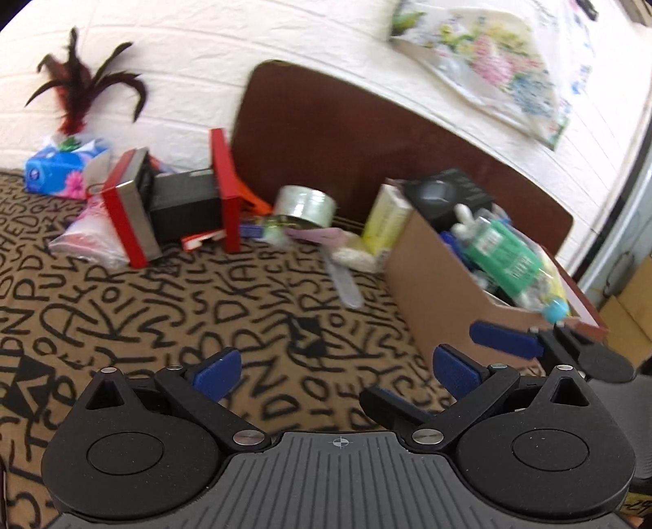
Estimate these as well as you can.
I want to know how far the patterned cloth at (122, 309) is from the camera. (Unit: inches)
about 9.3 in
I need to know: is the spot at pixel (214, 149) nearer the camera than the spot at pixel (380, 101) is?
yep
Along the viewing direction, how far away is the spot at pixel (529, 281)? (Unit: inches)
about 11.0 in
